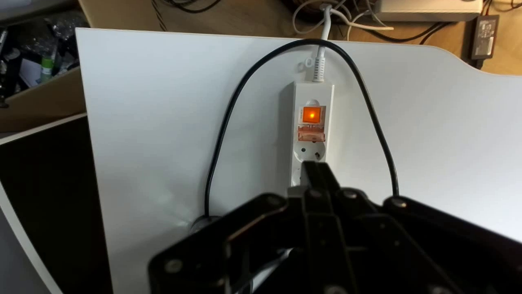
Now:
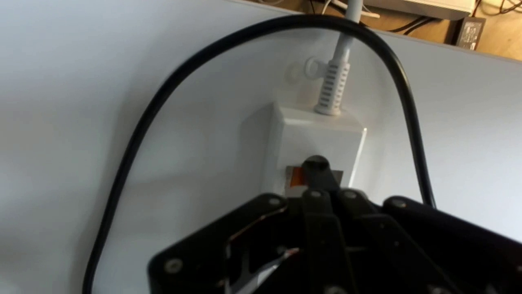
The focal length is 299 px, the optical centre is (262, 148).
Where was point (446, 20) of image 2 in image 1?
[461, 22]
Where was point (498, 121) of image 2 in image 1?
[414, 78]
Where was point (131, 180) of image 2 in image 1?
[229, 128]
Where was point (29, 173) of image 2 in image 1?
[182, 129]
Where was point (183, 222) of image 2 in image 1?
[254, 150]
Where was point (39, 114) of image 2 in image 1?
[189, 99]
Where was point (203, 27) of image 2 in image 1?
[258, 51]
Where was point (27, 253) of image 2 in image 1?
[179, 173]
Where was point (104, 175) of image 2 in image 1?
[216, 127]
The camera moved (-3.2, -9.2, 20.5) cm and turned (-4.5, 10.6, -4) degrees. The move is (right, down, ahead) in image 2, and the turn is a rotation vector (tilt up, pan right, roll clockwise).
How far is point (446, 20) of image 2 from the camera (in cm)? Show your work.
Same point in image 1: (461, 22)
Lens distortion: small
With the camera's turn undone = (461, 22) rotated by (4.5, -10.6, 4) degrees = (402, 19)
Shift in x = 402 - 446 = -44 px
Pixels from centre = 402 - 262 = 140 px
Depth = (focal length * move right - pixels from centre * move ahead) / shift = (299 * (-3.2) - 140 * 20.5) / (-44) = (-956.8 - 2870) / (-44) = -3826.8 / (-44) = 87.0 cm
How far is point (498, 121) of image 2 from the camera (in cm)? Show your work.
Same point in image 1: (414, 78)
Lens distortion: small
With the camera's turn undone = (414, 78) rotated by (4.5, -10.6, 4) degrees = (357, 67)
Shift in x = 357 - 498 = -141 px
Pixels from centre = 357 - 262 = 95 px
Depth = (focal length * move right - pixels from centre * move ahead) / shift = (299 * (-3.2) - 95 * 20.5) / (-141) = (-956.8 - 1947.5) / (-141) = -2904.3 / (-141) = 20.6 cm
